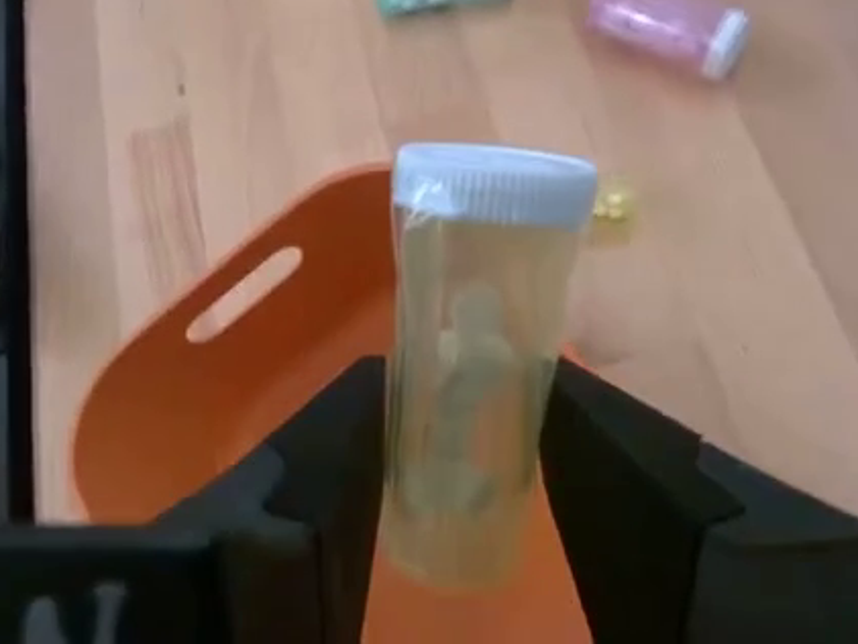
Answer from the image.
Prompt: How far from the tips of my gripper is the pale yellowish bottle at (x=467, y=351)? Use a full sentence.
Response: The pale yellowish bottle at (x=467, y=351) lies roughly 1.9 centimetres from the fingertips.

